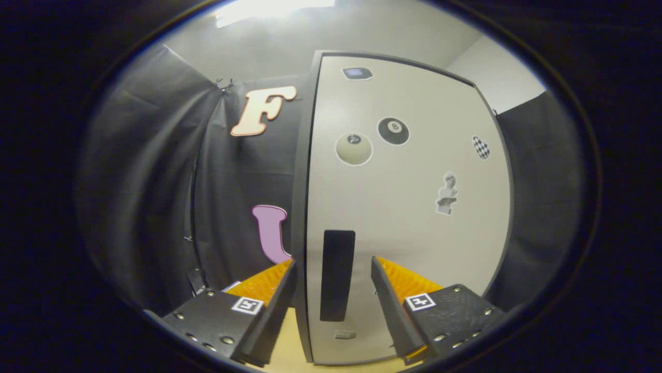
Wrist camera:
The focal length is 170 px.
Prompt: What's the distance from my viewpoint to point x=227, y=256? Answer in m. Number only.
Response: 0.592

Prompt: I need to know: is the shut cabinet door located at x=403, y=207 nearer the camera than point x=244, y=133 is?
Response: Yes.

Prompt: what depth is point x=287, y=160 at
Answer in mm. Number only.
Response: 626

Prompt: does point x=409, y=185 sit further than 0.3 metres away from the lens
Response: No.

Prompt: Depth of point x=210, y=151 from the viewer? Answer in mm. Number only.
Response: 631

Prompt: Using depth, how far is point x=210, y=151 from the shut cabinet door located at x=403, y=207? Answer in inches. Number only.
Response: 33.7

